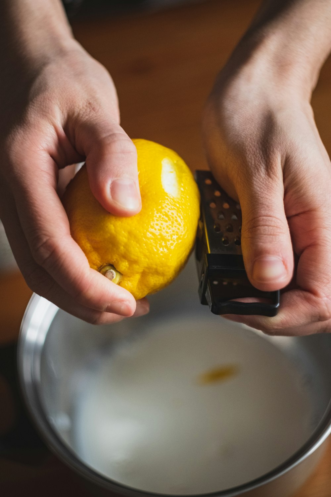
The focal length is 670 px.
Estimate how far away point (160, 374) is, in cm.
44.5
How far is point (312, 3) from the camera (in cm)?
41.8
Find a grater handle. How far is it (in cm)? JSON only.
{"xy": [245, 308], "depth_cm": 33.9}
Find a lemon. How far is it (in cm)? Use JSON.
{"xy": [142, 232], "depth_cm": 33.2}
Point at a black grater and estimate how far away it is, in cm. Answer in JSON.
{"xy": [224, 255], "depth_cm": 35.6}
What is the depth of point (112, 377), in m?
0.45
